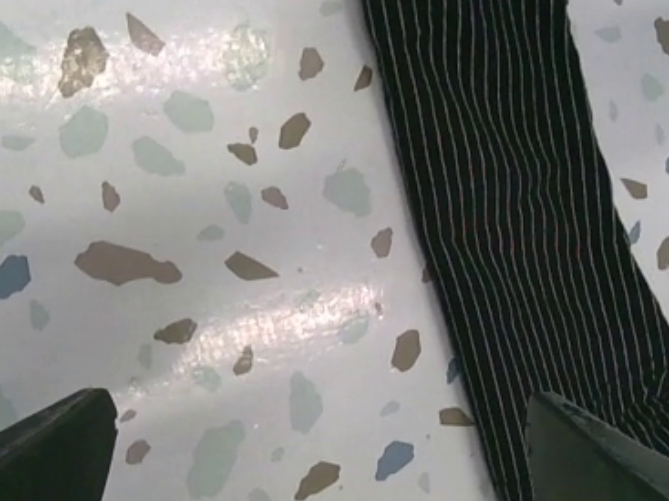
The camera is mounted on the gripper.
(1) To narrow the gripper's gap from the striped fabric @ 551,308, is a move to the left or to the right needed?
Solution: right
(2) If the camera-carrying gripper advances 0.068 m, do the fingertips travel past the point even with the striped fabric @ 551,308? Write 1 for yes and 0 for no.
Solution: 0
